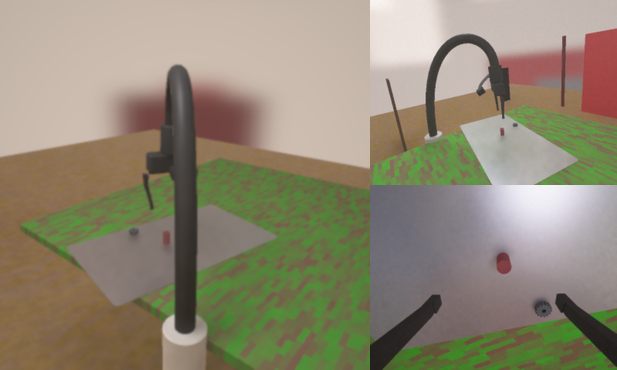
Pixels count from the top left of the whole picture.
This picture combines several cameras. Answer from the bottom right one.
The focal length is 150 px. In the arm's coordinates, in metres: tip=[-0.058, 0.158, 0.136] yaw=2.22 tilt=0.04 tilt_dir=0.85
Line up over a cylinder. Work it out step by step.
Cylinder: at (503, 263)
Spot straight below the gripper: (496, 256)
Offset right in the image ≈ 0.010 m
Offset up in the image ≈ 0.003 m
Image right, in the arm's axes = (cos(yaw), sin(yaw)) = (cos(2.22), sin(2.22)) = (-0.605, 0.797)
Image up, in the arm's axes = (-sin(yaw), cos(yaw)) = (-0.797, -0.605)
Move = offset right × image right + offset up × image up = 0.010 × (-0.605, 0.797) + 0.003 × (-0.797, -0.605) = (-0.008, 0.006) m
Target = tip + move = (-0.058, 0.158) + (-0.008, 0.006) = (-0.066, 0.164) m
Length of the move = √((-0.008)² + 0.006²) = 0.010 m
Already lined up (within 0.02 m)? 0.010 < 0.02, so yes
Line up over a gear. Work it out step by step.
Gear: at (543, 309)
Spot straight below the gripper: (496, 256)
Offset right in the image ≈ 0.084 m
Offset up in the image ≈ -0.098 m
Image right, in the arm's axes = (cos(yaw), sin(yaw)) = (cos(2.22), sin(2.22)) = (-0.605, 0.797)
Image up, in the arm's axes = (-sin(yaw), cos(yaw)) = (-0.797, -0.605)
Move = offset right × image right + offset up × image up = 0.084 × (-0.605, 0.797) + (-0.098) × (-0.797, -0.605) = (0.027, 0.126) m
Target = tip + move = (-0.058, 0.158) + (0.027, 0.126) = (-0.031, 0.284) m
Length of the move = √(0.027² + 0.126²) = 0.129 m
Already lined up (within 0.02 m)? 0.129 ≥ 0.02, so no
